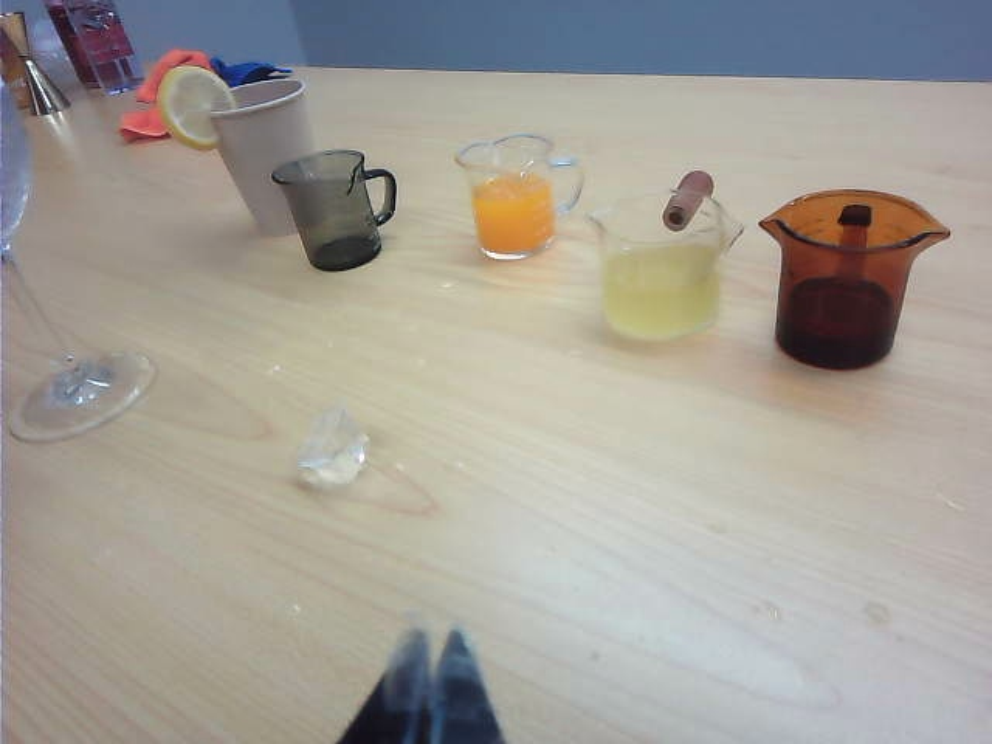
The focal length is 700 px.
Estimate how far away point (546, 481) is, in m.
0.28
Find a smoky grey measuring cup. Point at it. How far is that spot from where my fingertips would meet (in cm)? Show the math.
Where the fingertips would meet: at (439, 644), depth ≈ 9.6 cm
Smoky grey measuring cup: at (334, 210), depth ≈ 44.2 cm
Ahead = object depth − fingertip depth = 44.2 − 9.6 = 34.6 cm
Right of the fingertips ≈ -9.8 cm
Down from the fingertips ≈ -13.7 cm
Straight-line distance = √(ahead² + right² + down²) = √(34.6² + (-9.8)² + (-13.7)²) = 38.5 cm
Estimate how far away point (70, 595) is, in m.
0.27
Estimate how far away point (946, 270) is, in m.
0.37
